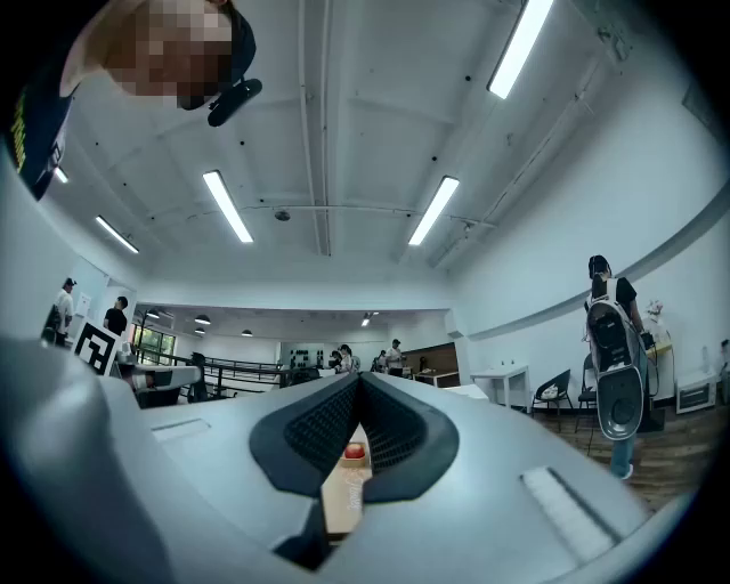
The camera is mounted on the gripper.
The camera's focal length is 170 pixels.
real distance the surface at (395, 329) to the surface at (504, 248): 14 feet
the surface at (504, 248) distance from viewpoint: 8 feet
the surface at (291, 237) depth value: 11 feet
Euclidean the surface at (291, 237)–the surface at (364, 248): 5 feet
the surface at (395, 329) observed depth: 20 feet
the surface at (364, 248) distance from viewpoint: 12 feet
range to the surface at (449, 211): 9 feet
